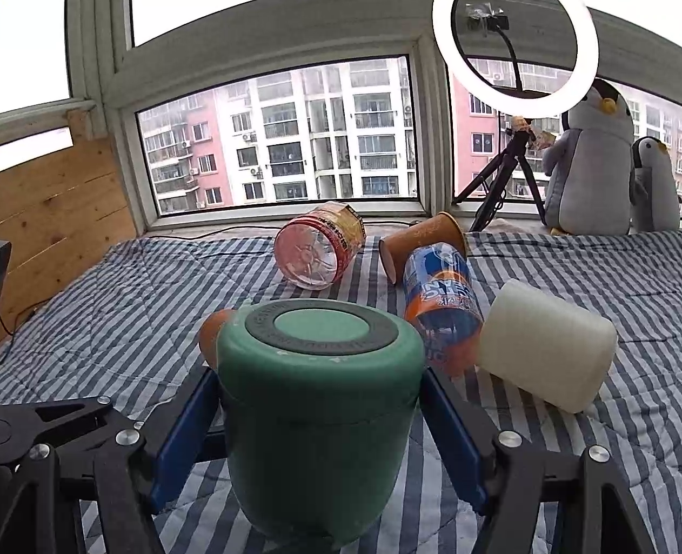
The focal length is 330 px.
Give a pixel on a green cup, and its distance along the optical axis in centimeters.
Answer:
(316, 415), 8.2 centimeters

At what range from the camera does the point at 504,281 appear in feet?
1.199

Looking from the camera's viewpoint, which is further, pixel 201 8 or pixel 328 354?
pixel 201 8

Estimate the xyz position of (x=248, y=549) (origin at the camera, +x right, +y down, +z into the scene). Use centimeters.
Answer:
(-4.8, 15.1, 13.3)

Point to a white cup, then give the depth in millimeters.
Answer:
[546, 353], 189 millimeters

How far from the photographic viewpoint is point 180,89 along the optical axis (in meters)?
0.581

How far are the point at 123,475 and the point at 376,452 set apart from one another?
0.238ft

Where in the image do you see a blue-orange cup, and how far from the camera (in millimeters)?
(443, 302), 233 millimeters

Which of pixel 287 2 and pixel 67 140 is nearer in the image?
pixel 287 2

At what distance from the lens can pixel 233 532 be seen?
5.60 inches

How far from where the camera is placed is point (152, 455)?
6.2 centimetres

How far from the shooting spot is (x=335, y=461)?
0.286 ft

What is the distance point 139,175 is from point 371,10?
2.121 feet

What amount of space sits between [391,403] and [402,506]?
0.117m

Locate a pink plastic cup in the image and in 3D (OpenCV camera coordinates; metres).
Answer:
(316, 253), at (-0.027, -0.026, 0.370)

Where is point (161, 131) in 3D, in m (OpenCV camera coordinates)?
(-0.424, -0.354, 0.663)

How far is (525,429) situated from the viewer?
0.189 metres

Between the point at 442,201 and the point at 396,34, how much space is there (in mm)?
317

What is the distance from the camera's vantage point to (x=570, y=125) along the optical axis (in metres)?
0.442

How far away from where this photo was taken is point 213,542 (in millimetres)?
135

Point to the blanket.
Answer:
(667, 394)

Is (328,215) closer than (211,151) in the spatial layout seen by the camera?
Yes
